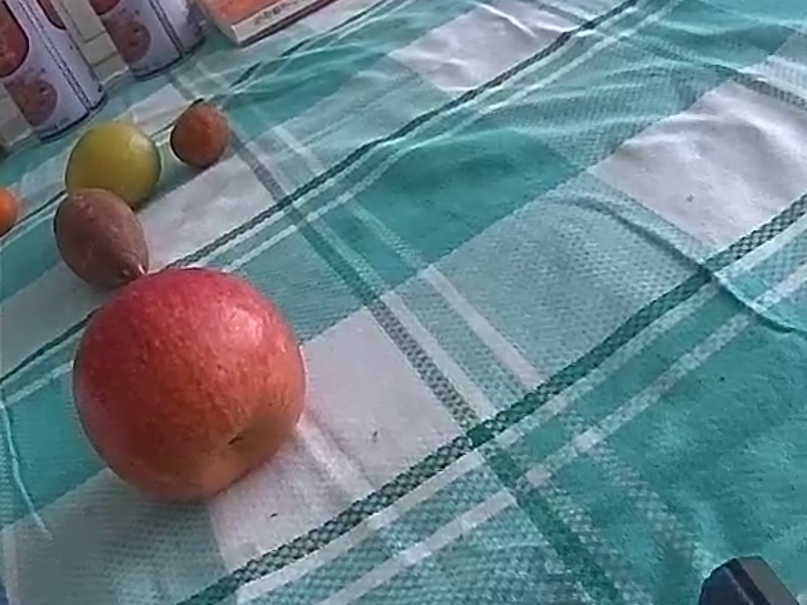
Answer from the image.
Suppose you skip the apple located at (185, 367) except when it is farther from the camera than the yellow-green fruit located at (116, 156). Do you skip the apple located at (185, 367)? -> Yes.
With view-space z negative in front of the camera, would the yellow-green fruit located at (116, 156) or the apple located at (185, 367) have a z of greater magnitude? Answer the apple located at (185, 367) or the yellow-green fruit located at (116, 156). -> The yellow-green fruit.
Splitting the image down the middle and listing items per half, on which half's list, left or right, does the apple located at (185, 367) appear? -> Left.
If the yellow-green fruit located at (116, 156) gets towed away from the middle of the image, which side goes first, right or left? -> Left.
